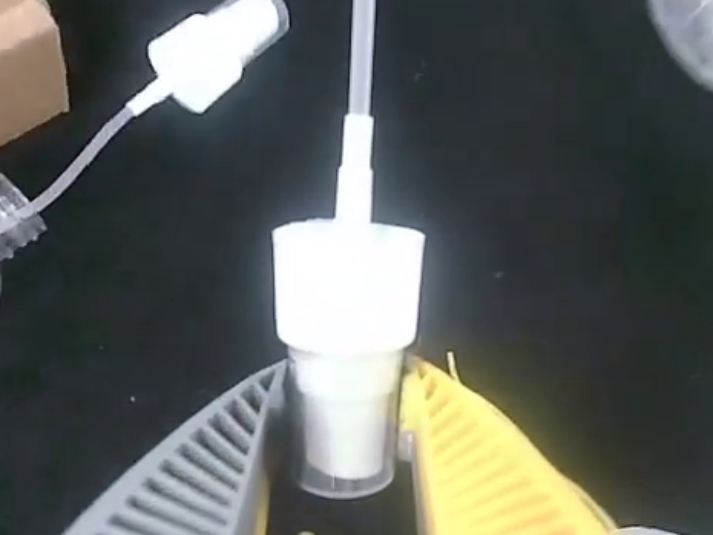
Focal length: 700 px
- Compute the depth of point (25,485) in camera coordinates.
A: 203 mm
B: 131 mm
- A: 203 mm
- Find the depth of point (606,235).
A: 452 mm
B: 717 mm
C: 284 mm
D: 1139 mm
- C: 284 mm
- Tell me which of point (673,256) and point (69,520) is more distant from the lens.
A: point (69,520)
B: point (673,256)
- B: point (673,256)
